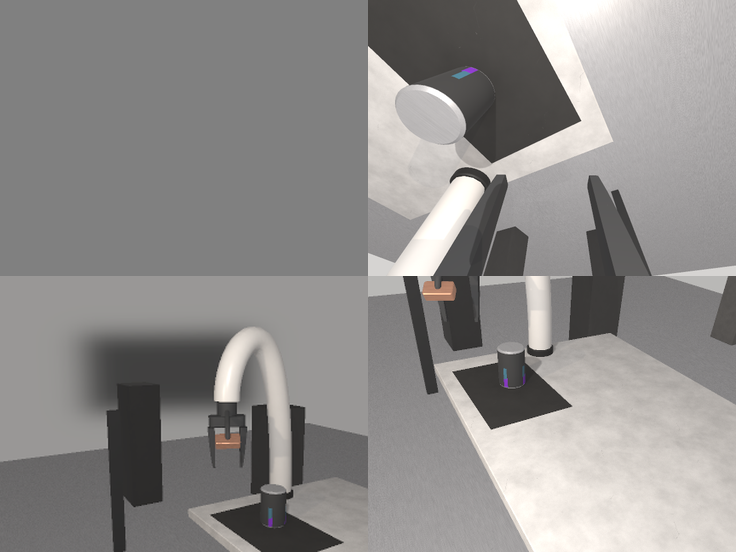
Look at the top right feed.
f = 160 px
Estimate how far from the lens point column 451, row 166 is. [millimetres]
370 mm.
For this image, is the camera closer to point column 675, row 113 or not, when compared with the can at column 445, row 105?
No.
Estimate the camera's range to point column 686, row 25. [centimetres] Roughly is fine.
90 cm.
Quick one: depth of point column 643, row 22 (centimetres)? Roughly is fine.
90 cm.
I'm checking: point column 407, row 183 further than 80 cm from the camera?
No.
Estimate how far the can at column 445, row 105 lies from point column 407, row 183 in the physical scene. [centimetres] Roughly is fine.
39 cm.
